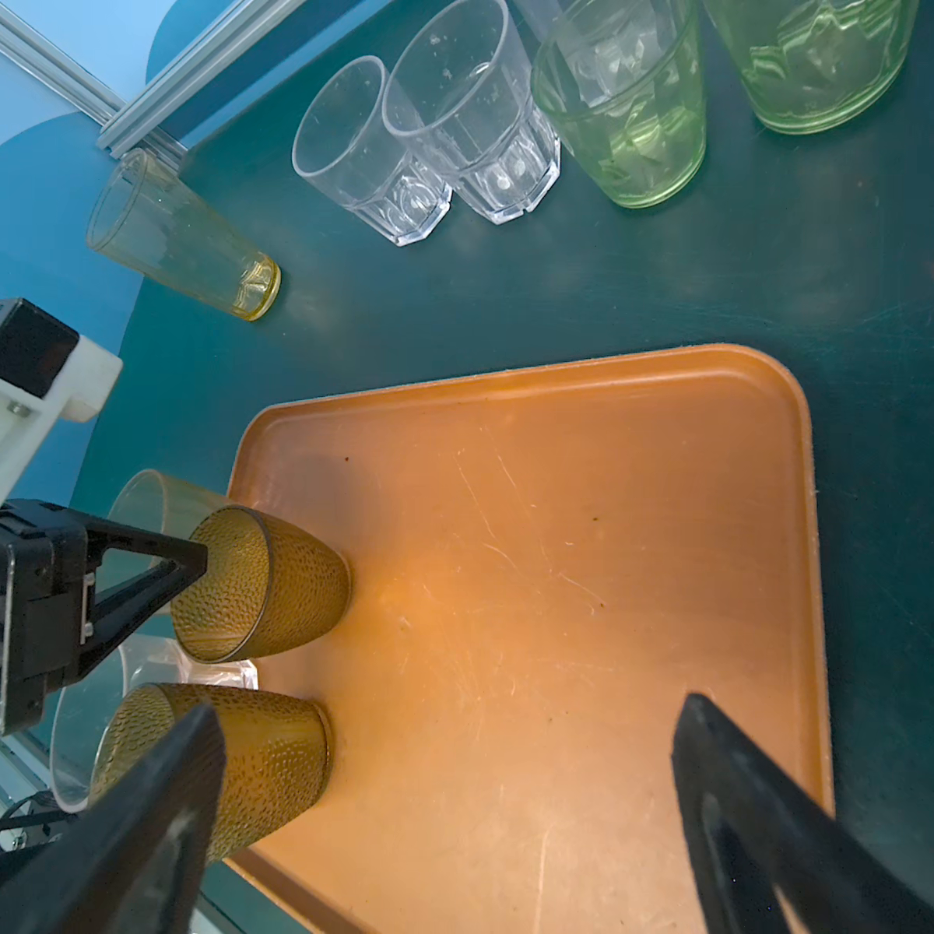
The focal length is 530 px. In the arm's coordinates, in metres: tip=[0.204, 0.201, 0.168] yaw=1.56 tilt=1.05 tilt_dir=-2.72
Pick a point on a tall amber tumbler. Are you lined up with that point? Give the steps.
Tall amber tumbler: at (278, 737)
Where the gripper would land if lowered vertically: (660, 708)
Error right in the picture ≈ -0.180 m
Error up in the picture ≈ -0.014 m
Picture right, in the arm's axes = (cos(yaw), sin(yaw)) = (cos(1.56), sin(1.56)) = (0.011, 1.000)
Picture up, in the arm's axes = (-sin(yaw), cos(yaw)) = (-1.000, 0.011)
Move = error right × picture right + error up × picture up = -0.180 × (0.011, 1.000) + (-0.014) × (-1.000, 0.011) = (0.012, -0.180) m
Goal = tip + move = (0.204, 0.201) + (0.012, -0.180) = (0.216, 0.021) m
Distance to move = √(0.012² + (-0.180)²) = 0.180 m
Lined up (within 0.02 m)? 0.180 ≥ 0.02, so no
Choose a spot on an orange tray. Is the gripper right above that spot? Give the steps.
Orange tray: at (568, 520)
Where the gripper would land if lowered vertically: (660, 708)
Error right in the picture ≈ -0.030 m
Error up in the picture ≈ 0.076 m
Picture right, in the arm's axes = (cos(yaw), sin(yaw)) = (cos(1.56), sin(1.56)) = (0.011, 1.000)
Picture up, in the arm's axes = (-sin(yaw), cos(yaw)) = (-1.000, 0.011)
Move = error right × picture right + error up × picture up = -0.030 × (0.011, 1.000) + 0.076 × (-1.000, 0.011) = (-0.076, -0.029) m
Goal = tip + move = (0.204, 0.201) + (-0.076, -0.029) = (0.128, 0.172) m
Distance to move = √((-0.076)² + (-0.029)²) = 0.081 m
Lined up (within 0.02 m)? 0.081 ≥ 0.02, so no
